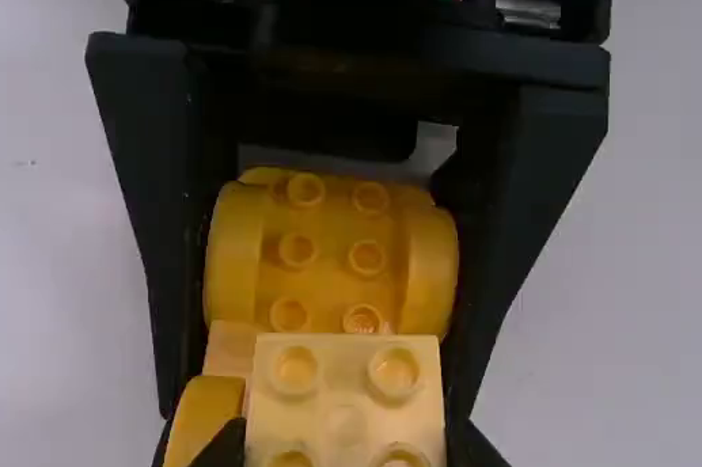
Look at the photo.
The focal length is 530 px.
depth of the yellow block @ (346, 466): 8.3 cm
